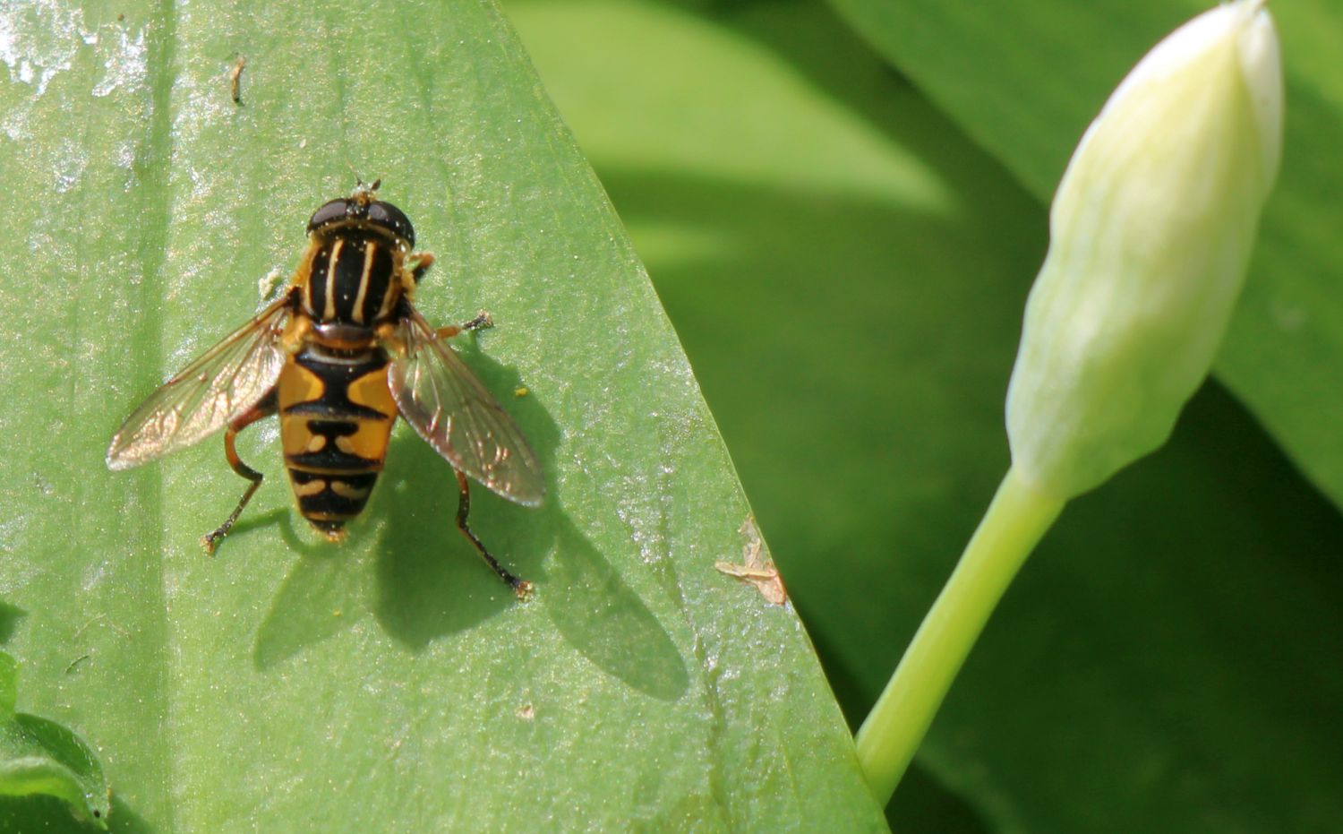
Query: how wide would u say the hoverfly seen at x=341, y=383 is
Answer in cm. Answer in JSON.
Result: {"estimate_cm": 1.3}
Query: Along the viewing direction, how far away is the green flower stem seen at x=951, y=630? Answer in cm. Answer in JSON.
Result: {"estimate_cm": 6.0}
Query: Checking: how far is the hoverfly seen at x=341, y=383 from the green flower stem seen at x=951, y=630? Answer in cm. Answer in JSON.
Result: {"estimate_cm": 2.5}
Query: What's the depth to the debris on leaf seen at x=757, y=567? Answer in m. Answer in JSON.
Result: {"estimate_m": 0.062}
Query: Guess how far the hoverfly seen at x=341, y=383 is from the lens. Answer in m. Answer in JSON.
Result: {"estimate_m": 0.069}
